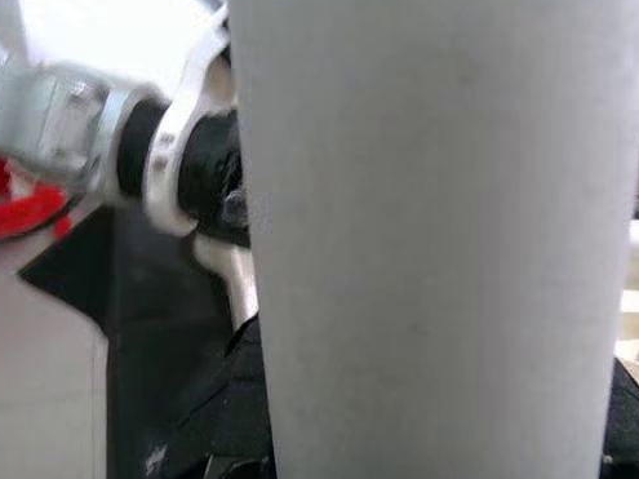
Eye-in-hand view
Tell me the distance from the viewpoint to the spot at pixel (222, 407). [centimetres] 6.9 centimetres
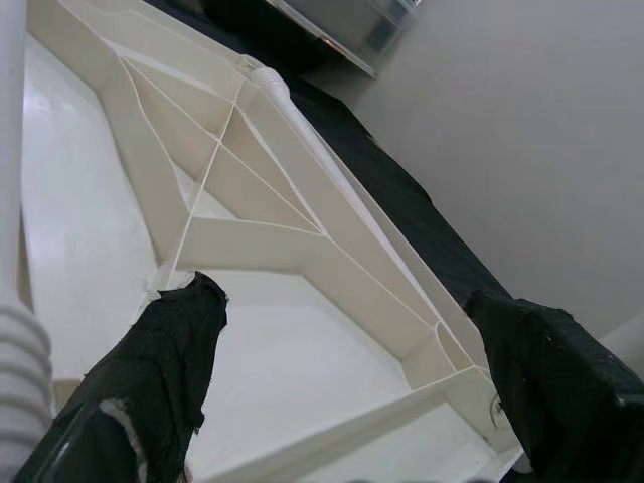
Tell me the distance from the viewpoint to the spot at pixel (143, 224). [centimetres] 19.5 centimetres
